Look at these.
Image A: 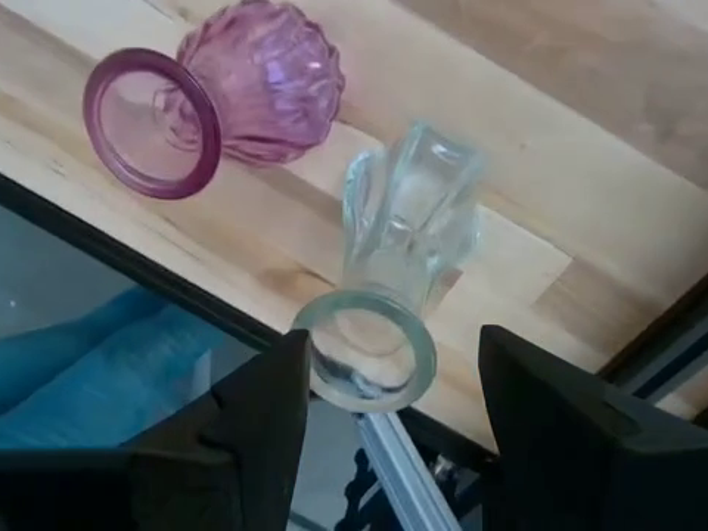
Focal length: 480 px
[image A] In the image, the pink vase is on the left.
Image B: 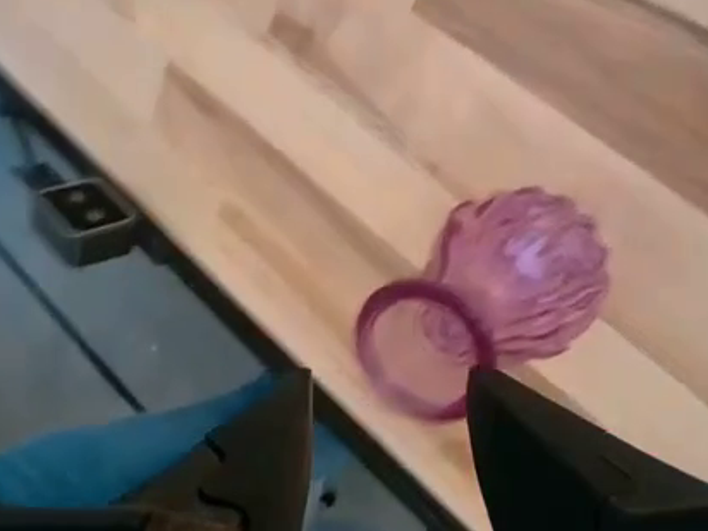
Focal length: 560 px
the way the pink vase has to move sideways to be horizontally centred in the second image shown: left.
